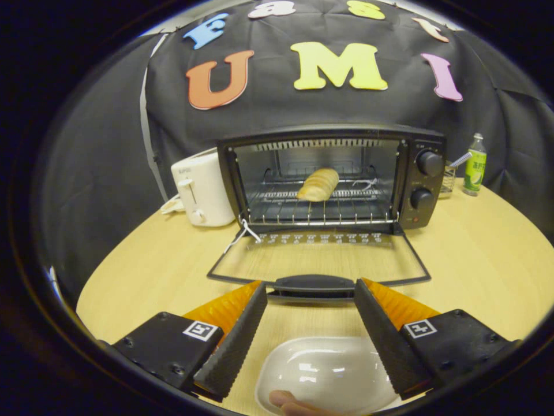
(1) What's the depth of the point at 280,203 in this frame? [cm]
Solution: 35.7
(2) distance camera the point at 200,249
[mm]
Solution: 328
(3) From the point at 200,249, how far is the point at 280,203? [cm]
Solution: 18.3
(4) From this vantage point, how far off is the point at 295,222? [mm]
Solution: 293
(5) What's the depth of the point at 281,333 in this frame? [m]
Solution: 0.160
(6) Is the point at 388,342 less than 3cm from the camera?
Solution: No
